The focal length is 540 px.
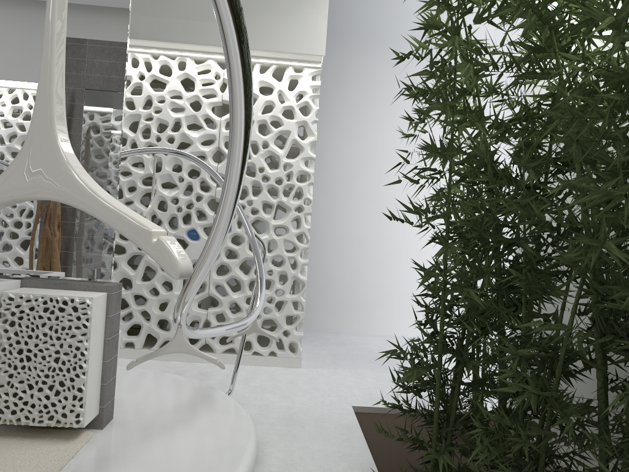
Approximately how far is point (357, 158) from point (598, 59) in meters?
5.32

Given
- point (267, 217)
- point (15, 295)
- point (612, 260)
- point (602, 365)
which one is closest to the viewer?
point (602, 365)

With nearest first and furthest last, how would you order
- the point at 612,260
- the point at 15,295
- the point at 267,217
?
the point at 612,260 < the point at 15,295 < the point at 267,217

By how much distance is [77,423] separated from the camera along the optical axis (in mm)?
2977

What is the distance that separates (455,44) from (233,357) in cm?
407

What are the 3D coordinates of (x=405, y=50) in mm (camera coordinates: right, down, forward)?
(1338, -2725, 7990)

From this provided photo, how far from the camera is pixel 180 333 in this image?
2.36m

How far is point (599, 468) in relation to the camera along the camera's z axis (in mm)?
2217

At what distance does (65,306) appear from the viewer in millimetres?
2928

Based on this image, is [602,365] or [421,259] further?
[421,259]

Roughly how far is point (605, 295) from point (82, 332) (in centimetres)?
255

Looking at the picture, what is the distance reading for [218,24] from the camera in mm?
1112

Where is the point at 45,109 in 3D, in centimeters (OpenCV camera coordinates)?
(-30, -14, 62)

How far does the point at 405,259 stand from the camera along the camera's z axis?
26.2 ft

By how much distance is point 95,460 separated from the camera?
2.78m

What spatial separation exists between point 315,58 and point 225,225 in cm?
411

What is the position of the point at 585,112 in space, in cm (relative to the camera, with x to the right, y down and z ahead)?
(111, -51, 224)

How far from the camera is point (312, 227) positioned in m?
7.91

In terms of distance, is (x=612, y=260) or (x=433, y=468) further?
(x=433, y=468)

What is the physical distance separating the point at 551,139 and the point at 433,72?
766mm

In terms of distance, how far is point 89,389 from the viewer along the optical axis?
3.01m

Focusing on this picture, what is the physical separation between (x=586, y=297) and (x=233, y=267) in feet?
12.6

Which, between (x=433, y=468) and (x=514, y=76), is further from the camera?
(x=433, y=468)
